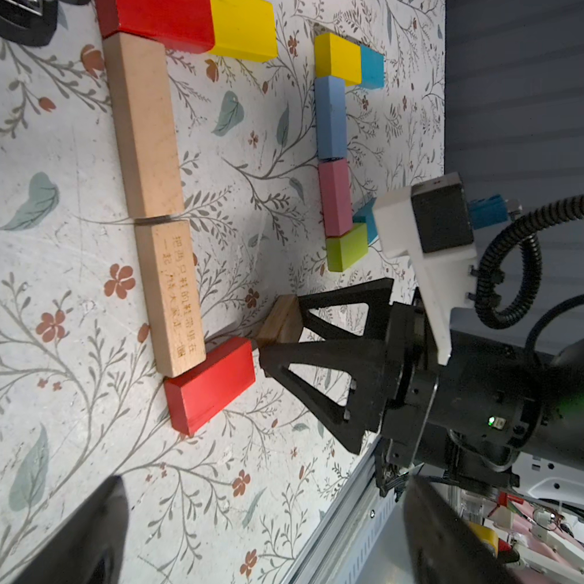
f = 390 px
> Tell me how far the end effector's fingertips are from the wood block at (167,268).
Approx. 12.2 centimetres
> In end-effector terms, how much left/right and up/down until the tool tip points at the red block at (151,3)?
Left 5.1 centimetres and up 11.2 centimetres
> How far should the end effector advance along its axis to be level with the red block at (151,3)?
Approx. 14.7 centimetres
> Report the yellow block at (243,20)'s offset above or below the gripper's aim line in the gripper's own frame.
Up 11.0 centimetres
> How far is the yellow block at (243,20) in front of your fingers, counting only the gripper's forward direction?
Approx. 20.1 centimetres
> Where's the yellow block at (243,20) relative to the claw, left or right?
Left
